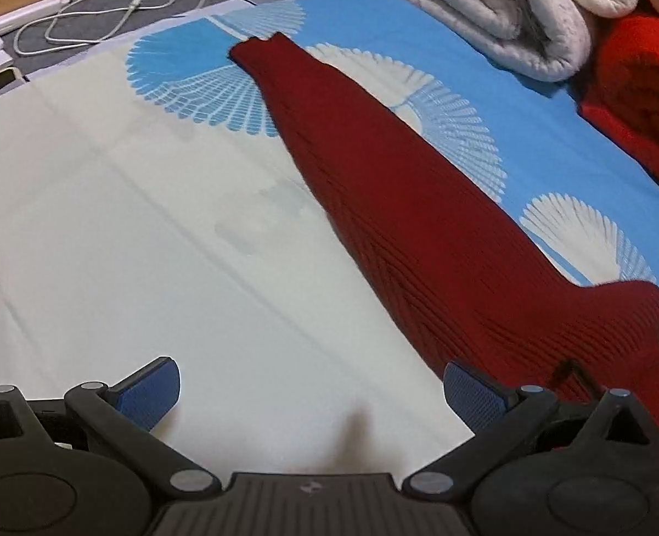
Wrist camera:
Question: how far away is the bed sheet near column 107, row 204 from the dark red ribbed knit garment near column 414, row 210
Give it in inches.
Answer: Close to 9.0 inches.

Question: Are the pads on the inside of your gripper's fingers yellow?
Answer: No, they're blue

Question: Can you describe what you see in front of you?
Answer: A dark red ribbed knit garment lies stretched across a white and blue sheet with shell-like patterns, with rolled grey and red fabrics at the top right and my two gripper jaws at the bottom.

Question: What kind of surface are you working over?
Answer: A white and blue patterned sheet

